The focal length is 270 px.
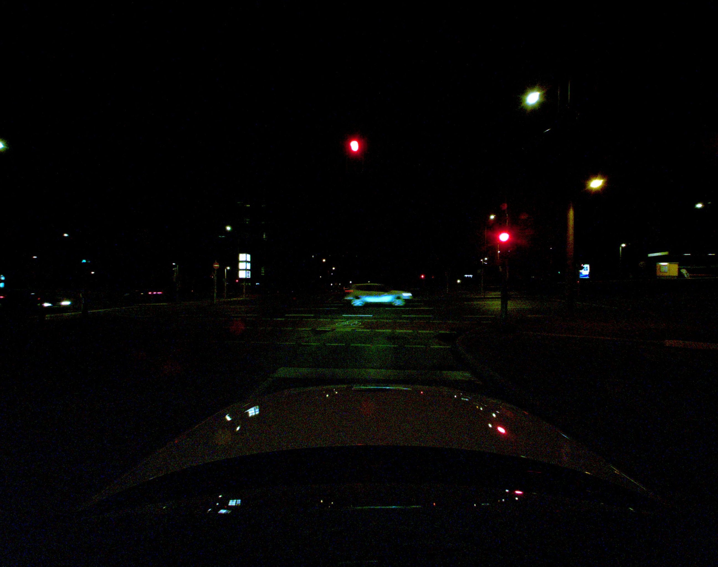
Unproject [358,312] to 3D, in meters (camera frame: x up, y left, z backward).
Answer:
(-1.66, 0.28, -14.92)

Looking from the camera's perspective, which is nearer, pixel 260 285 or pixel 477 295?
pixel 477 295

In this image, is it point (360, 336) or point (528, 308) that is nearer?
point (360, 336)

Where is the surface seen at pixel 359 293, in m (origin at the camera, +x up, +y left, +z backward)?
(-0.73, 0.31, -17.99)

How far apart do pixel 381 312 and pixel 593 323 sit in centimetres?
881

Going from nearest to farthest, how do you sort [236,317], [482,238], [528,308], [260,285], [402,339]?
[402,339] < [236,317] < [528,308] < [482,238] < [260,285]

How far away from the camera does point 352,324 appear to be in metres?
10.5

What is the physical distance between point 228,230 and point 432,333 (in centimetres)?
6236

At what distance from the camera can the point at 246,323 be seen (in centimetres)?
1082

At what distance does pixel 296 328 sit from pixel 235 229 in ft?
192

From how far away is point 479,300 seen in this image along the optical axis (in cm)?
2071

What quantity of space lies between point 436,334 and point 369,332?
2.14 metres

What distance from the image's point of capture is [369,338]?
7879 millimetres

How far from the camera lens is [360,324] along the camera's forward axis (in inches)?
407

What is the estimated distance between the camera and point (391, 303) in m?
17.8

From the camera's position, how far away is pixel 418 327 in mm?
9871

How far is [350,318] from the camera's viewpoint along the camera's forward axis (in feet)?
39.8

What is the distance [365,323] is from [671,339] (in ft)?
27.5

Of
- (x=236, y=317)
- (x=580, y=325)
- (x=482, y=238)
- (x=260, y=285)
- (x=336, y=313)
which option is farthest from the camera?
(x=260, y=285)

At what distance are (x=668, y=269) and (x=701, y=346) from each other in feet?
128

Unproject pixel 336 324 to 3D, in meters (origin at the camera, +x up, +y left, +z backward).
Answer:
(-1.63, 1.05, -10.38)

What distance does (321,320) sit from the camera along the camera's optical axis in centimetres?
1147
